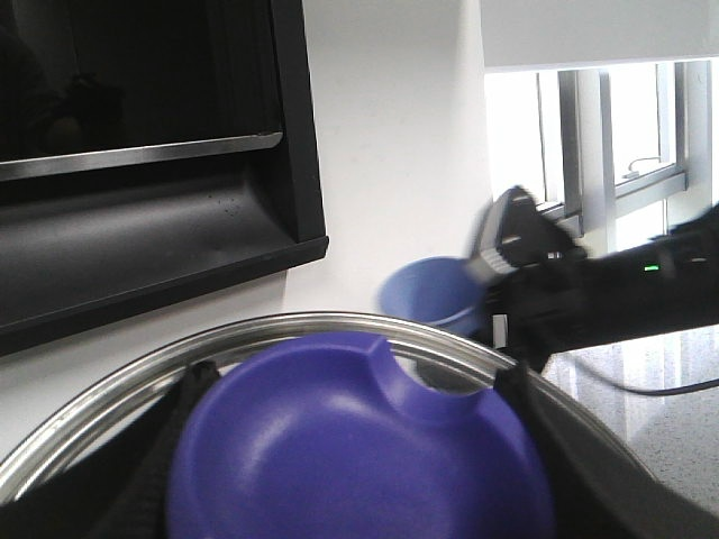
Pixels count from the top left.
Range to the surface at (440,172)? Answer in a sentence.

In this image, the depth of the surface at (440,172) is roughly 0.75 metres.

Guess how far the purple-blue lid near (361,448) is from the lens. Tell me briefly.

The depth at the purple-blue lid near (361,448) is 0.09 metres.

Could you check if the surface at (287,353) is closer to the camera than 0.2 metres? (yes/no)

yes

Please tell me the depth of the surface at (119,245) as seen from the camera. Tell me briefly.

The depth of the surface at (119,245) is 0.44 metres.

